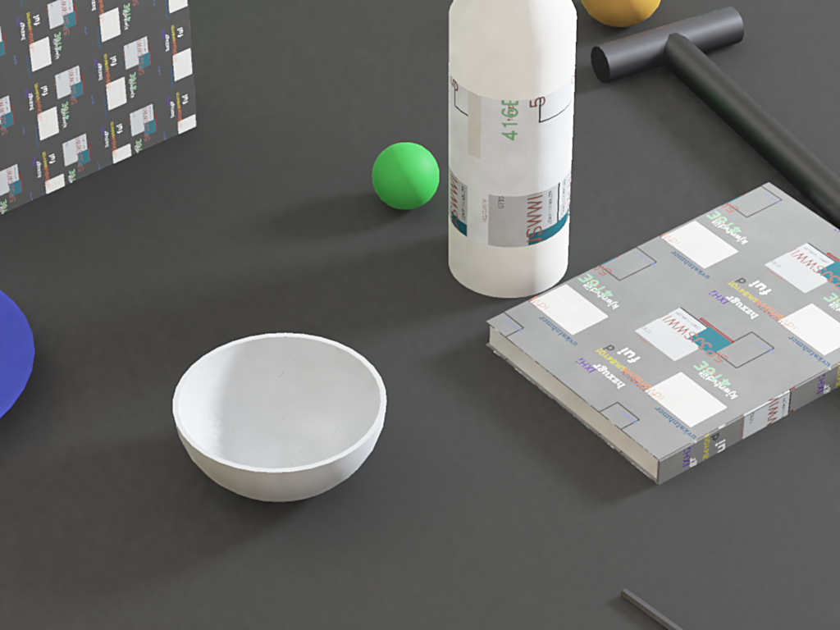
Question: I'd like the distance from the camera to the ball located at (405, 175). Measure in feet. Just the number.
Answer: 5.7

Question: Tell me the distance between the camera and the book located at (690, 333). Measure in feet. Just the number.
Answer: 5.4

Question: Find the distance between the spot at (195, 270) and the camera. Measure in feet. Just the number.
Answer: 5.6

